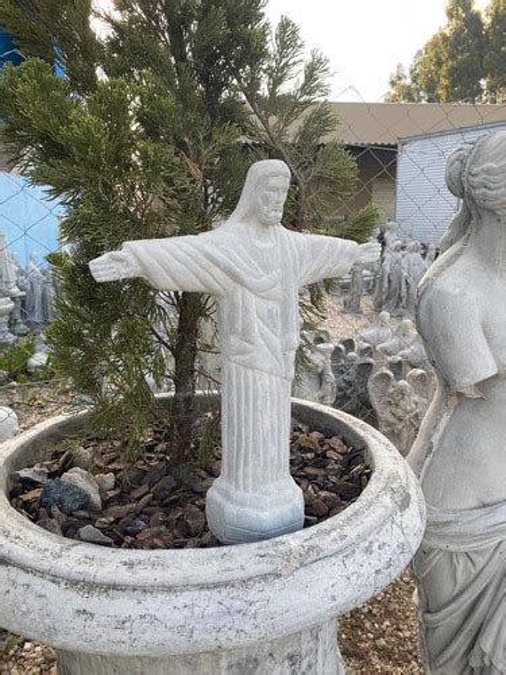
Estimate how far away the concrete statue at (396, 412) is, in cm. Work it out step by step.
Edge pixels: (407, 372), (407, 454)
Physical size ≈ 34.1 cm
Apparent size = 454 − 372 = 82 px
Focal length ≈ 580 px
Distance = focal length × physical size ÷ apparent size = 580 × 34.1 ÷ 82 = 241.2 cm
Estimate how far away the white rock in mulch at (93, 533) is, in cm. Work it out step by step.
Edge pixels: (77, 532), (113, 541)
Physical size ≈ 6.4 cm
Apparent size = √((113 − 77)² + (541 − 532)²) = 37 px
Distance = focal length × physical size ÷ apparent size = 580 × 6.4 ÷ 37 = 100.3 cm
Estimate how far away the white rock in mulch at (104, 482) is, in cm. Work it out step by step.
Edge pixels: (94, 479), (115, 479)
Physical size ≈ 4.4 cm
Apparent size = 115 − 94 = 21 px
Distance = focal length × physical size ÷ apparent size = 580 × 4.4 ÷ 21 = 121.5 cm
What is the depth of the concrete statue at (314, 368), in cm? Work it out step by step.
Edge pixels: (324, 330), (312, 401)
Physical size ≈ 32.5 cm
Apparent size = √((324 − 312)² + (401 − 330)²) = 72 px
Distance = focal length × physical size ÷ apparent size = 580 × 32.5 ÷ 72 = 261.8 cm
